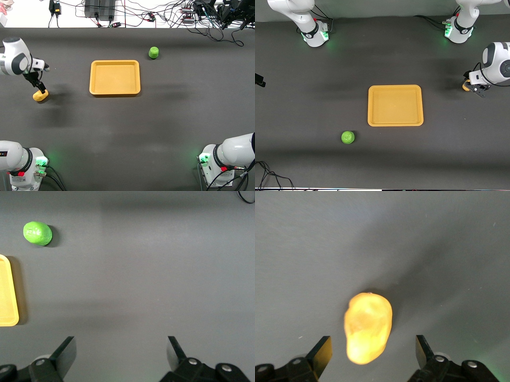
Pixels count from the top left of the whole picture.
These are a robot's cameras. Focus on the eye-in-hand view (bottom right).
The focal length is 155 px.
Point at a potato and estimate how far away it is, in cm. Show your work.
Location: (369, 327)
Edge pixels: (368, 292), (368, 363)
Size in pixels = 363 − 292 = 71 px
True size ≈ 9.0 cm
Depth = focal length × true size ÷ size in pixels = 155 × 9.0 ÷ 71 = 19.6 cm
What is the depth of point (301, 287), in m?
0.193
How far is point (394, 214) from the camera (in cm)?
17.8
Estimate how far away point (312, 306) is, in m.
0.204
